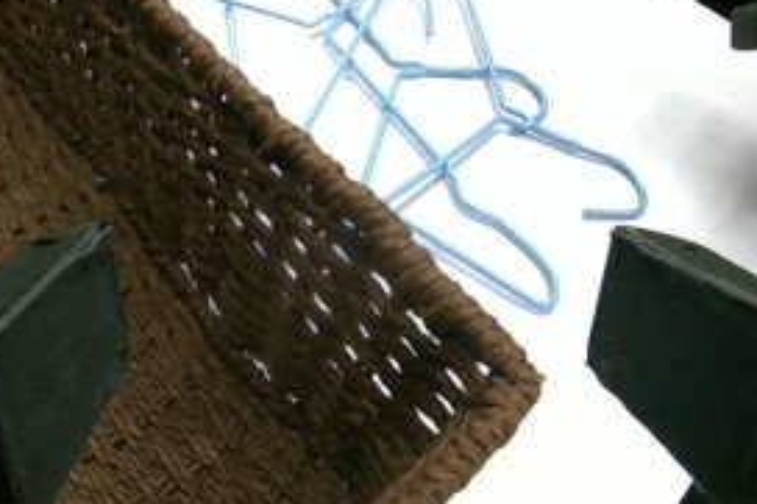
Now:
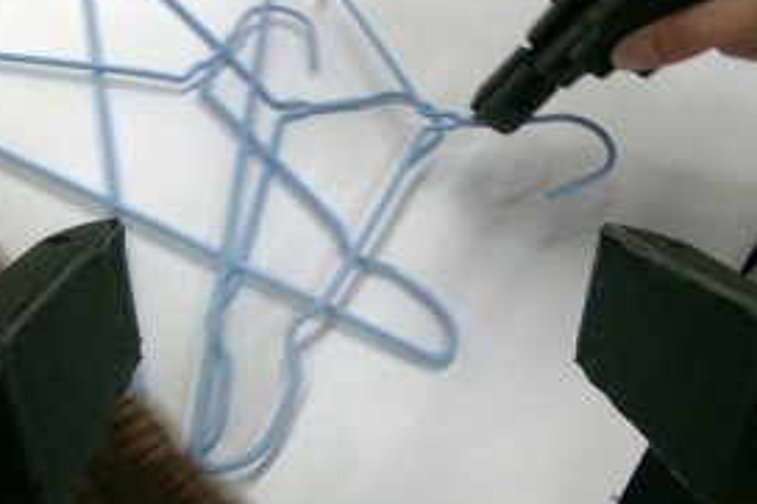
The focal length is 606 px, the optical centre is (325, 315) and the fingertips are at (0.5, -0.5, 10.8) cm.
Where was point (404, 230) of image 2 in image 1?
[501, 191]
